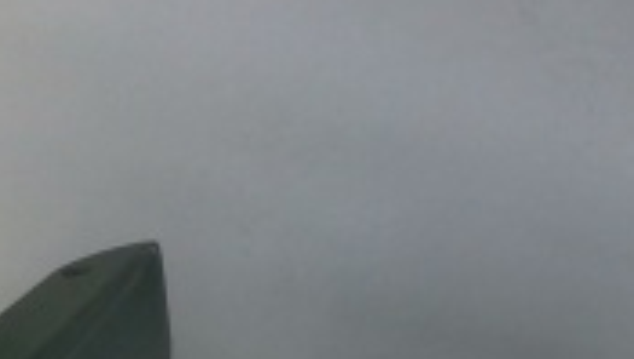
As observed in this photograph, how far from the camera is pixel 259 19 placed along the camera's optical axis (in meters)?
0.190

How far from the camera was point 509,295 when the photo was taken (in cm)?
19.3

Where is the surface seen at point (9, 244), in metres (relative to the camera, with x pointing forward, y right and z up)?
(0.207, -0.075, -0.017)

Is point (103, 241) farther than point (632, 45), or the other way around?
point (103, 241)

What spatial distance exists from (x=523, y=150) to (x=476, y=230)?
23 mm

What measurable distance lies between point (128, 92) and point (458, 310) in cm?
9.6

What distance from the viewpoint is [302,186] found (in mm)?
195

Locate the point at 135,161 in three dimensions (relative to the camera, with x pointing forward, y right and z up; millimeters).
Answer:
(199, -42, 4)

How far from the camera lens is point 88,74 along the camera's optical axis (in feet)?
0.645

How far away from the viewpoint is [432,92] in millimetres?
187

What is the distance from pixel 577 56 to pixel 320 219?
73mm

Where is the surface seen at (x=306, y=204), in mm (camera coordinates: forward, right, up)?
(196, -2, -6)

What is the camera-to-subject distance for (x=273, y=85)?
0.629ft

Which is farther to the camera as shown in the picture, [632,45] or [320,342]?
[320,342]

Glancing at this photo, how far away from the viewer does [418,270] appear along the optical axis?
195 mm

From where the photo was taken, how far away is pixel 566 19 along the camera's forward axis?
180 millimetres

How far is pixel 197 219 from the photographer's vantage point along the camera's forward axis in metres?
0.200

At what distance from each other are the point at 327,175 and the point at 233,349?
2.04 inches

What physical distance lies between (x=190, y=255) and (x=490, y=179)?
0.077 metres

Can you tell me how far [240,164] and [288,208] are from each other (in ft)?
0.050
